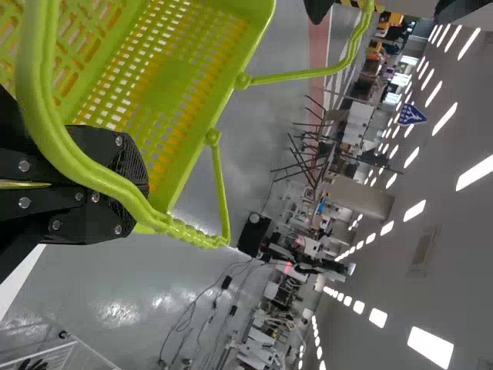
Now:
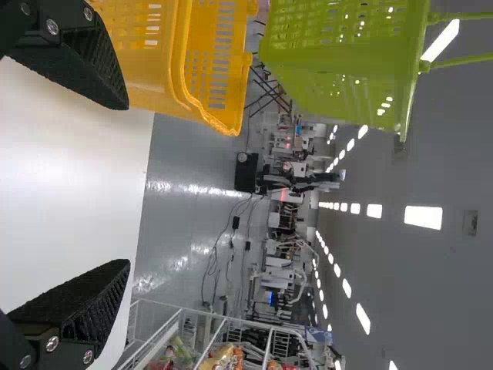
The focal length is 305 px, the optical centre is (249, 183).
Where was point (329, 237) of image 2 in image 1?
[324, 328]
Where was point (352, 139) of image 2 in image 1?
[373, 234]
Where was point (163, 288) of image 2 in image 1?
[116, 332]
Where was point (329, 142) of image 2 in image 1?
[350, 228]
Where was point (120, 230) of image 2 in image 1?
out of view
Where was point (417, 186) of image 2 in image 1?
[430, 307]
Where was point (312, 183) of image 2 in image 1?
[317, 267]
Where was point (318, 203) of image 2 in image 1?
[323, 287]
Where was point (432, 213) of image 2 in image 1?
[441, 346]
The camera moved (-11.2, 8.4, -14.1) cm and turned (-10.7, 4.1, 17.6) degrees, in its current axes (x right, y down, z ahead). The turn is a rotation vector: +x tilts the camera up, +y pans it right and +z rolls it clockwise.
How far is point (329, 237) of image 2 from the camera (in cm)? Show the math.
Same point in image 1: (324, 328)
Lens distortion: small
With the camera's turn undone = (324, 328) rotated by (10.7, -4.1, -17.6) degrees = (327, 239)
Disparity in x = 327 - 329 = -2 px, too small to triangulate
Depth by eye ~ 897.2 cm
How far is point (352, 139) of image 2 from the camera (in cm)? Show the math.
Same point in image 1: (373, 234)
Lens distortion: small
With the camera's turn undone = (373, 234) rotated by (10.7, -4.1, -17.6) degrees = (349, 142)
Disparity in x = 349 - 352 = -3 px, too small to triangulate
Depth by eye ~ 838.4 cm
